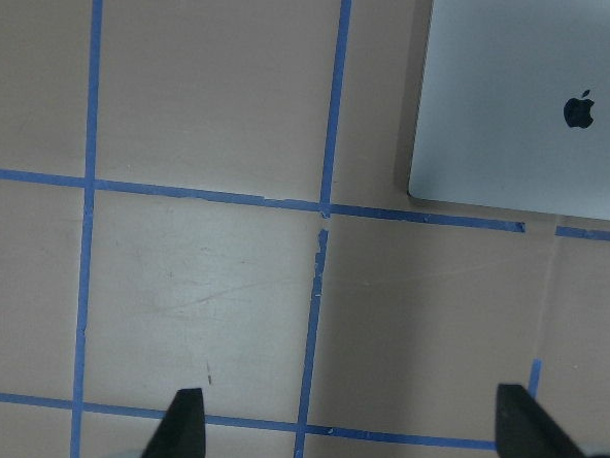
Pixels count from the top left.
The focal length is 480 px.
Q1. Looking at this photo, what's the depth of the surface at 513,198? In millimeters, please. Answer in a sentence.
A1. Relative to the camera, the surface at 513,198 sits at a depth of 477 millimeters.

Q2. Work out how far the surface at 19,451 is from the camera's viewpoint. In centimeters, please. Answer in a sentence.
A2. Measured from the camera, the surface at 19,451 is 52.7 centimeters away.

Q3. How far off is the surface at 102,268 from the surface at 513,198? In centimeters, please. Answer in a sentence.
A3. The direct distance between the surface at 513,198 and the surface at 102,268 works out to 42.7 centimeters.

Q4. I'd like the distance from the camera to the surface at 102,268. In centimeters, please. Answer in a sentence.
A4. The surface at 102,268 has a depth from the camera of 50.0 centimeters.

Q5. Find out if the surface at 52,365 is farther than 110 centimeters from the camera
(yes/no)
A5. No

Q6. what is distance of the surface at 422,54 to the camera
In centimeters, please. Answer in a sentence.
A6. The camera is separated from the surface at 422,54 by 46.8 centimeters.

